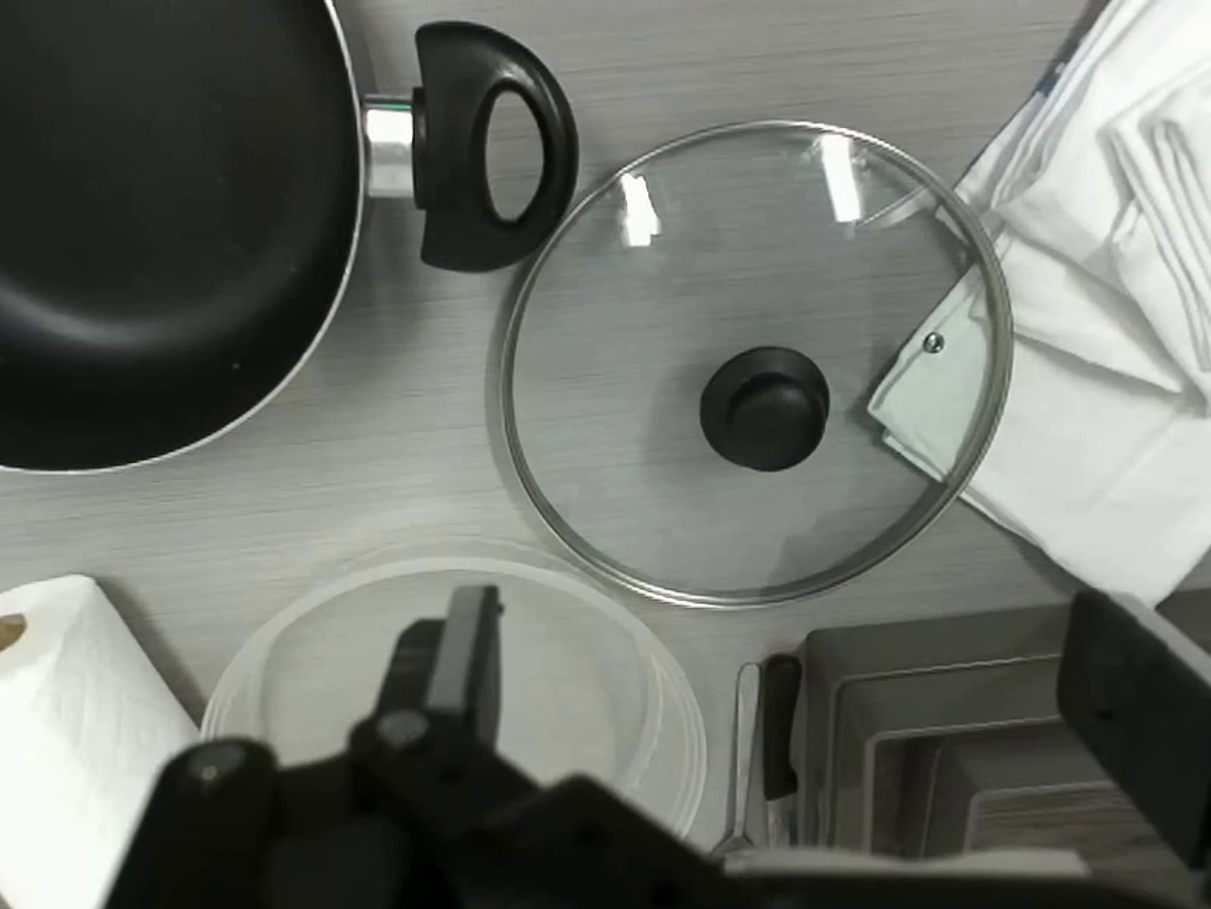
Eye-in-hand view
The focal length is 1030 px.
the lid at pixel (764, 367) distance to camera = 45.9 cm
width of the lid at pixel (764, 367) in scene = 24.9 cm
